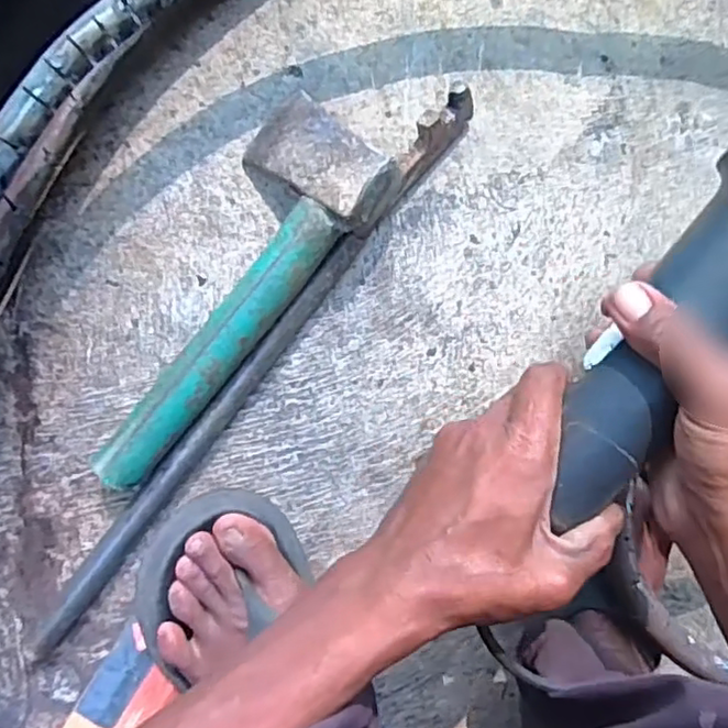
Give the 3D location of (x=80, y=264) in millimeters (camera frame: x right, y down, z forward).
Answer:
(-182, -64, 442)

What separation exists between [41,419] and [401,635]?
28.5 centimetres

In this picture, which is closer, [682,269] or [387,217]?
[682,269]

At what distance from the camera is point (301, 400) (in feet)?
1.518

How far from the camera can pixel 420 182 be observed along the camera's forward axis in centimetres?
45.6

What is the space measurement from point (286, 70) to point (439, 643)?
40.7cm

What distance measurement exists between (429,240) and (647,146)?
0.165 metres

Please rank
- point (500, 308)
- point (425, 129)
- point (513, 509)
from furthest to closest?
point (500, 308) → point (425, 129) → point (513, 509)

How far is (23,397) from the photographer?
444 mm

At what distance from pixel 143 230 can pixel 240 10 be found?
0.503ft

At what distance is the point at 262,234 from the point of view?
452 millimetres

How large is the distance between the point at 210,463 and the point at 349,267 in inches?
6.30

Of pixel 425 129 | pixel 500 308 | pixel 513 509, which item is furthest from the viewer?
pixel 500 308

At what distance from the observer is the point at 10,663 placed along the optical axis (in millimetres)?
459

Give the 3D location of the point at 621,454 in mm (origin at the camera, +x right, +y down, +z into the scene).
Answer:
(115, 40, 305)

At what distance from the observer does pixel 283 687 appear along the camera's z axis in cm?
28.0

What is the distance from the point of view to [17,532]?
451 millimetres

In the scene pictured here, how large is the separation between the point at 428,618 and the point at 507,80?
13.69 inches

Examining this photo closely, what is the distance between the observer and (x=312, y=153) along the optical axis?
1.373 ft

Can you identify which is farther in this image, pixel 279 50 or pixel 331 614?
pixel 279 50

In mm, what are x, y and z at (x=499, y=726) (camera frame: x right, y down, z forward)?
(99, 264, 500)

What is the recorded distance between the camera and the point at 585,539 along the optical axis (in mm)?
311
